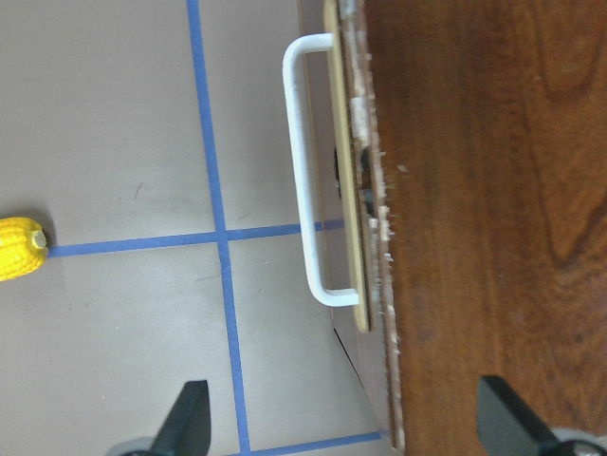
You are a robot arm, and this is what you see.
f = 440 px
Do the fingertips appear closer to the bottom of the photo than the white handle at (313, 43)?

Yes.

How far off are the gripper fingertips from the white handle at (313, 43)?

The gap is 19 centimeters.

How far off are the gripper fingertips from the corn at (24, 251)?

The gap is 31 centimeters.

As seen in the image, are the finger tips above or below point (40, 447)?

The finger tips appear above point (40, 447) in the image.

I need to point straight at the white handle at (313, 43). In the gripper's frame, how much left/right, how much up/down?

The gripper should go 1 centimeter to the left and 15 centimeters up.

